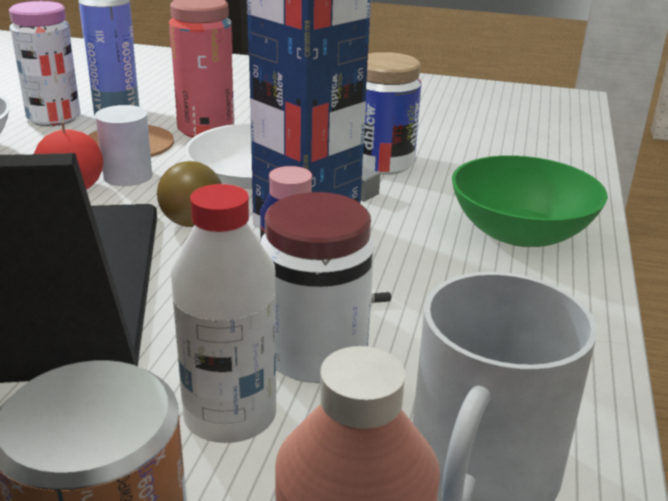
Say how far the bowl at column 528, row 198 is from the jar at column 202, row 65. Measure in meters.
0.357m
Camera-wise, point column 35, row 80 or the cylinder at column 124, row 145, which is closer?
the cylinder at column 124, row 145
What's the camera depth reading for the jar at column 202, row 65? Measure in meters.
0.816m
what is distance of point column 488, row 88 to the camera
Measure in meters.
1.048m
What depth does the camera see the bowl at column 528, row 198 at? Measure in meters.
0.727m
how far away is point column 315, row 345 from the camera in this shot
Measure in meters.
0.485m
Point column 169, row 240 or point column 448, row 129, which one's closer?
point column 169, row 240
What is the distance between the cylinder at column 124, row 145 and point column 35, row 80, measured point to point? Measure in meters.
0.192m
